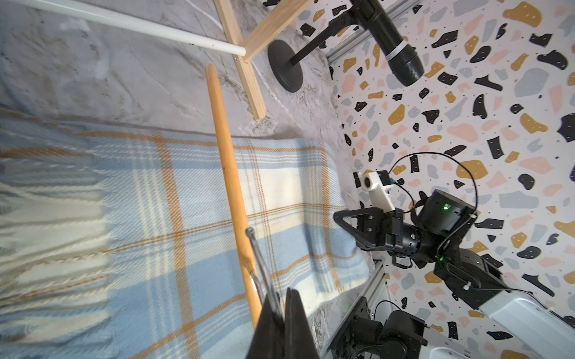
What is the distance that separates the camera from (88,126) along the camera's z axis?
19.6cm

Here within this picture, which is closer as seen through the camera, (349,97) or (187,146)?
(187,146)

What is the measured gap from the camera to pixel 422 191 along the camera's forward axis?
64.0cm

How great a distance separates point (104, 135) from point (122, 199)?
0.062m

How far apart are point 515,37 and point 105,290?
34.62 inches

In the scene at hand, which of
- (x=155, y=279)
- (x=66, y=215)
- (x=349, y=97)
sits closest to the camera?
(x=66, y=215)

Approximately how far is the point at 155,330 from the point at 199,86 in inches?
11.38

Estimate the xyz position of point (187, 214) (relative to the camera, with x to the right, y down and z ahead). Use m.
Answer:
(-0.113, 0.030, 0.236)

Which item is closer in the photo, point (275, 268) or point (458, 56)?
point (275, 268)

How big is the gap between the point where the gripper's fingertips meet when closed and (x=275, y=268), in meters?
0.240

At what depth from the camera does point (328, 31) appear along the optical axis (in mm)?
390

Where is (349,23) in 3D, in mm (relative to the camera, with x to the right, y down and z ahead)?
(121, -282, 371)

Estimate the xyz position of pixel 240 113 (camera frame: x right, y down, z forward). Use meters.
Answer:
(-0.075, -0.118, 0.347)

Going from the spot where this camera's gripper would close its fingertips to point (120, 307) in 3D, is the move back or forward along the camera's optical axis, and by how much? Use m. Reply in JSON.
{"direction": "forward", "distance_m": 0.084}

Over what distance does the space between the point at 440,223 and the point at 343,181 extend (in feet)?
0.997

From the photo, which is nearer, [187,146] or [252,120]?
[187,146]

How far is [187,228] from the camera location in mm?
233

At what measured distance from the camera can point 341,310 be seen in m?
0.477

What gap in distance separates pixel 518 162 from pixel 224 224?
0.716 metres

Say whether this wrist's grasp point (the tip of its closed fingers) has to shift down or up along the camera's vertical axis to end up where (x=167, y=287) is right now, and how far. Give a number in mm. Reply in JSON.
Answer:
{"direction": "down", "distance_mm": 48}

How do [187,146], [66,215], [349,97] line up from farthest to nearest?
[349,97]
[187,146]
[66,215]

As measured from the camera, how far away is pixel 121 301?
0.593 feet

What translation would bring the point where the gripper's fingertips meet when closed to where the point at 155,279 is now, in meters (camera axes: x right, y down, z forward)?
(-0.129, 0.037, 0.107)

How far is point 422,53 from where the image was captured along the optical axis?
59.4 centimetres

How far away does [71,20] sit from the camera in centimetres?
20.1

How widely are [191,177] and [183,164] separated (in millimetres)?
17

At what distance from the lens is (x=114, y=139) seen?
0.655 feet
